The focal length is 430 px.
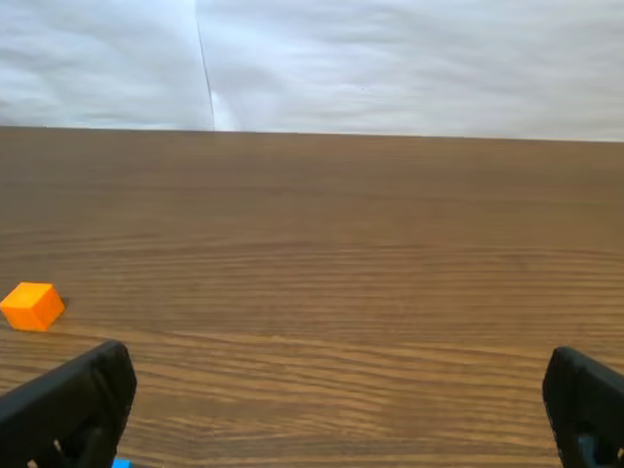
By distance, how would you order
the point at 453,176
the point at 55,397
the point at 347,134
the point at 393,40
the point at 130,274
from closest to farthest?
1. the point at 55,397
2. the point at 130,274
3. the point at 453,176
4. the point at 393,40
5. the point at 347,134

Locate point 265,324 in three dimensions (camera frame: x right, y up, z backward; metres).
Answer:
(-0.035, -0.070, -0.330)

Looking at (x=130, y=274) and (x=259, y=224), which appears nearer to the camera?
(x=130, y=274)

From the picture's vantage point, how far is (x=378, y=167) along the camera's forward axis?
53.6cm

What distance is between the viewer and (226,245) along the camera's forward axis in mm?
418

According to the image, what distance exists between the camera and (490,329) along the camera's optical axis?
0.315 metres

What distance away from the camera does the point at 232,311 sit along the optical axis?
1.130ft

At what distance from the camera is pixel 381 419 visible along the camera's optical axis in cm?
26.2

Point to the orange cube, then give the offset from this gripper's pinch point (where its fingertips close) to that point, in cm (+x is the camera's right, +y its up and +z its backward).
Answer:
[31, 304], offset (-21.6, -2.2, -23.1)

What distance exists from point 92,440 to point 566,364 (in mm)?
100

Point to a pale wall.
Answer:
[443,65]

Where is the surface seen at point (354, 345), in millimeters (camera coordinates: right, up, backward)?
(31, -82, -310)

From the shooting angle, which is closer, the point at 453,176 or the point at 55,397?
the point at 55,397

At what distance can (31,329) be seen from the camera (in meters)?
0.339

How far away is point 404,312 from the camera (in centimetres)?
33.3

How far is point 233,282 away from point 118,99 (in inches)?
16.63

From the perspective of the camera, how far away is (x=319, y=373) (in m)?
0.291

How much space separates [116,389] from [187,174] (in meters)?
0.471

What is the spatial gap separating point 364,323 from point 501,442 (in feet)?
0.401
